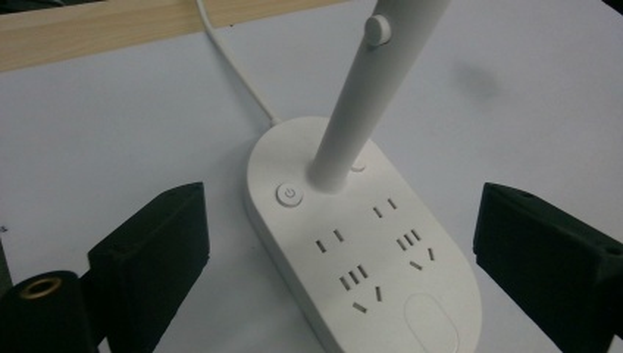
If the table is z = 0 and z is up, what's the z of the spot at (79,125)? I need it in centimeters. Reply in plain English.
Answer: It's 0.0 cm up.
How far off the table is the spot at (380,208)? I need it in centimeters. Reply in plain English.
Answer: It's 3.2 cm up.
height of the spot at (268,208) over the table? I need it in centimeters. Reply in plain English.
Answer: Its height is 3.2 cm.
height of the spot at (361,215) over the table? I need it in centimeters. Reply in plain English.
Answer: It's 3.3 cm up.
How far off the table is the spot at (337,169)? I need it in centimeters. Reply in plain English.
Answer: Its height is 5.8 cm.
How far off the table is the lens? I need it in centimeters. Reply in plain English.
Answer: The camera is at 20.7 cm.
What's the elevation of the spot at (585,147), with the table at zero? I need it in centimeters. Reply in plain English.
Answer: Its height is 0.0 cm.
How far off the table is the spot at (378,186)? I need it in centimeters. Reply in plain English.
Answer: Its height is 3.3 cm.
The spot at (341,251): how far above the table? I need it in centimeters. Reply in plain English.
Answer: It's 3.3 cm up.
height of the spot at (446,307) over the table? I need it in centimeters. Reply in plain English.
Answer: It's 3.3 cm up.
